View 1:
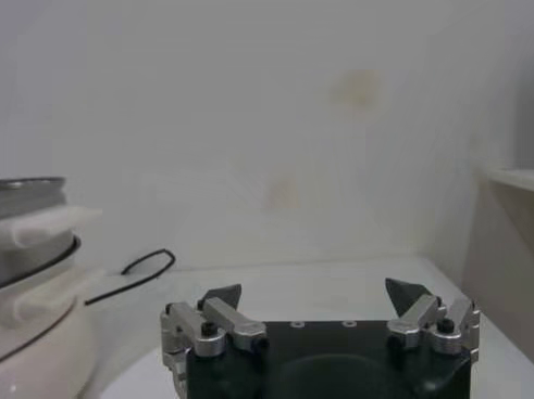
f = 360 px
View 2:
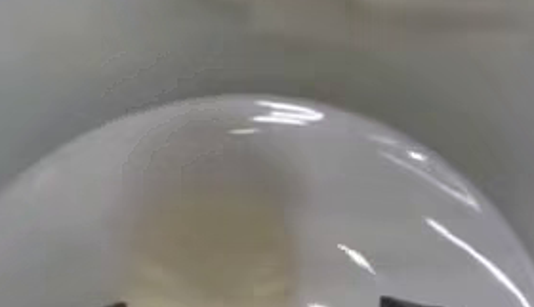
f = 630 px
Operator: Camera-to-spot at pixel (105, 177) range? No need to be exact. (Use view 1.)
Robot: I'd estimate 0.70 meters.
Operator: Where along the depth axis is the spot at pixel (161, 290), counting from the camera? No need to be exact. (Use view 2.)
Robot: Estimated at 0.29 meters.
